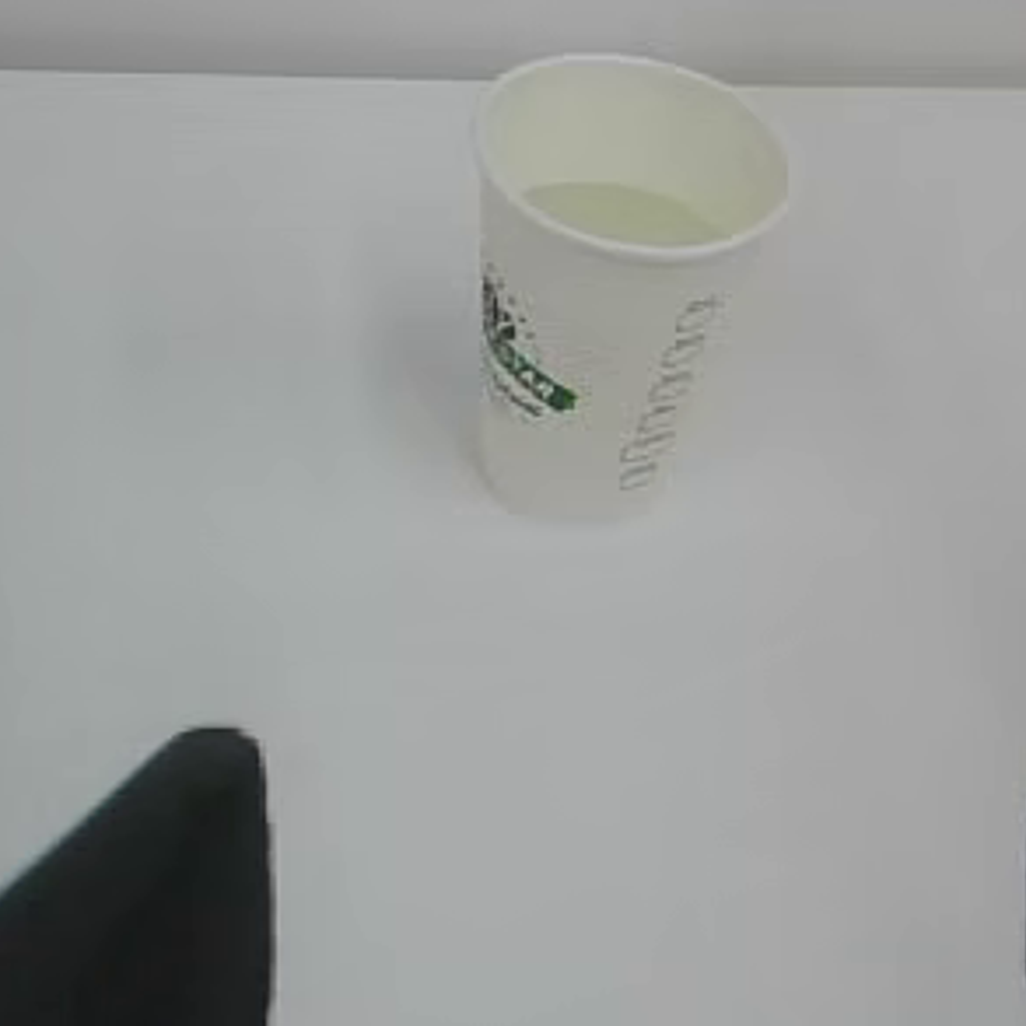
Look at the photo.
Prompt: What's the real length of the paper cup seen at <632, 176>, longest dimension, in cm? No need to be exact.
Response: That's around 13 cm.

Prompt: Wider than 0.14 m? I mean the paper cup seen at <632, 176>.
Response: no

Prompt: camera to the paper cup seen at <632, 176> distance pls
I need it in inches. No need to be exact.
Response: 19 in.

